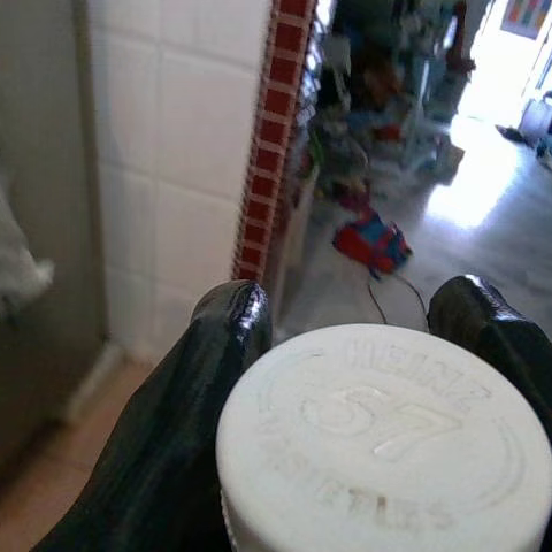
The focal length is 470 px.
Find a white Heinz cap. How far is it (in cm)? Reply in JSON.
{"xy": [368, 437], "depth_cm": 5.7}
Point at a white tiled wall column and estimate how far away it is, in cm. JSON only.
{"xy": [174, 62], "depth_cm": 76.3}
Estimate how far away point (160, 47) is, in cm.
75.8
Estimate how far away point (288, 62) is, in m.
0.728
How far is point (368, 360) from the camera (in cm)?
6.5
